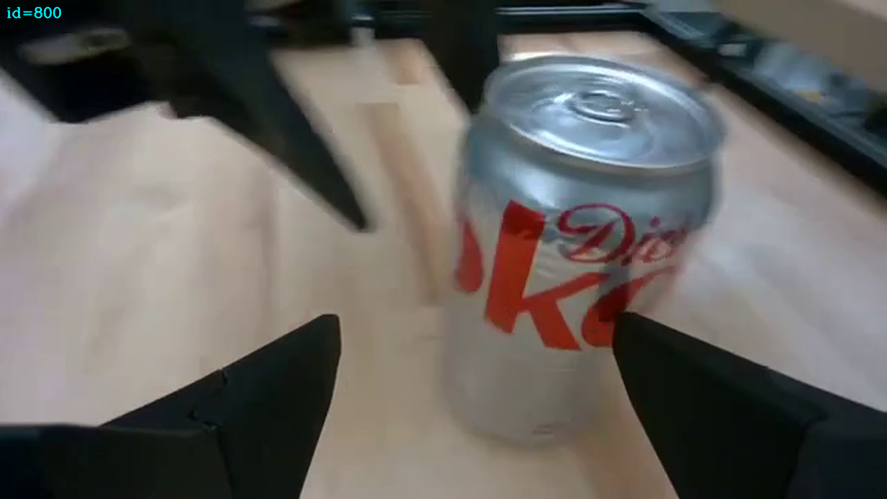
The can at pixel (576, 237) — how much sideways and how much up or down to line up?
0.7 inches right; 1.0 inches up
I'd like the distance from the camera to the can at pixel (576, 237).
3.7 inches
